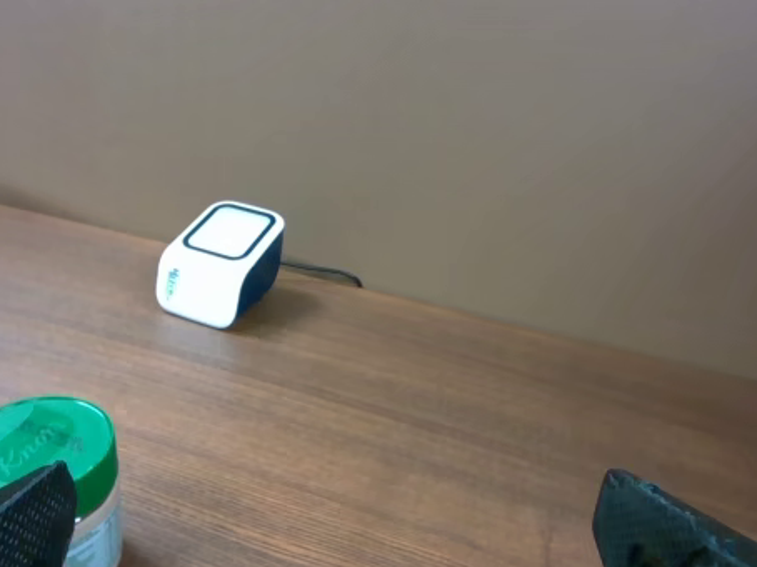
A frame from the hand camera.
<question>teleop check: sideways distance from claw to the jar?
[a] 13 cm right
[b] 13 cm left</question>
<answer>b</answer>
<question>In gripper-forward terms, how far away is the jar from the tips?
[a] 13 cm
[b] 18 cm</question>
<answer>a</answer>
